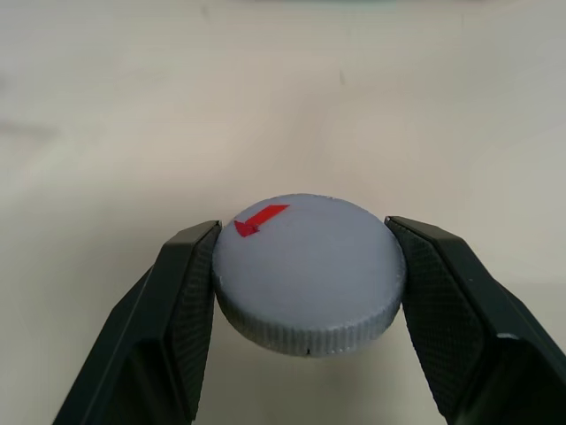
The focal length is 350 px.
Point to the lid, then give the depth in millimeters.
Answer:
(309, 274), 78 millimeters

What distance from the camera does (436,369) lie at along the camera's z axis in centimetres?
7.0

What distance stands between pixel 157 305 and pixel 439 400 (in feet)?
0.191

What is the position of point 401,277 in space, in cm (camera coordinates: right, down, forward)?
(2.9, 1.6, 8.0)

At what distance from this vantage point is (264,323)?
71 mm

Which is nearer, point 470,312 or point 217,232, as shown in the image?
point 470,312

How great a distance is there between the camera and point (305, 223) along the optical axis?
0.090 metres

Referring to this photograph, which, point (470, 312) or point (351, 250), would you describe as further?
point (351, 250)

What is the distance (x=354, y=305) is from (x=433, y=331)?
0.017m

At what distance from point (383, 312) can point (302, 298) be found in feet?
0.056

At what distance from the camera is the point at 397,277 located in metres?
0.079

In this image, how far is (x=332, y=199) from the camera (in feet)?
0.321

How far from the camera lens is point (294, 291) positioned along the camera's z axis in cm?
7.4

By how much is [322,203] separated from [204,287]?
0.039 meters

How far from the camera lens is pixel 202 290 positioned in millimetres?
77

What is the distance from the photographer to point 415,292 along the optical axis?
0.263ft

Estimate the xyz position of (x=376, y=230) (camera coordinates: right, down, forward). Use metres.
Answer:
(0.026, 0.005, 0.089)
